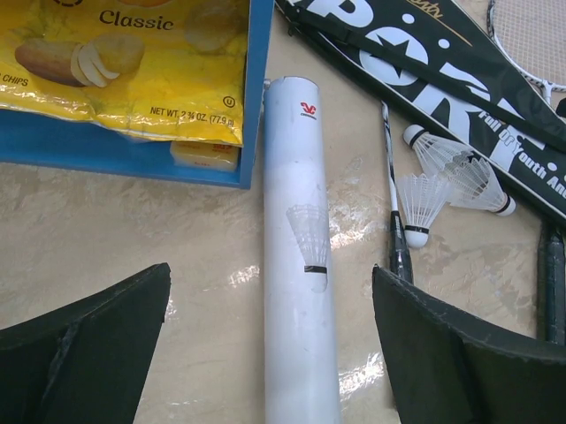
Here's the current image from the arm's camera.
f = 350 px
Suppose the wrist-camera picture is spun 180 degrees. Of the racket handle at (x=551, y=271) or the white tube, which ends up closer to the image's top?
the white tube

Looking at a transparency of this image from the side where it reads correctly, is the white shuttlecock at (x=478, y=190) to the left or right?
right

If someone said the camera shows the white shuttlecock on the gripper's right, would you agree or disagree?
agree

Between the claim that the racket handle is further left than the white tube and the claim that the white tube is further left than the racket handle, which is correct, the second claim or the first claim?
the second claim

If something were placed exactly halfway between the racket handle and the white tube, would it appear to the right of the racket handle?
no

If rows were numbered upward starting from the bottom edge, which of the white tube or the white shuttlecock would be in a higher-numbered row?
the white shuttlecock

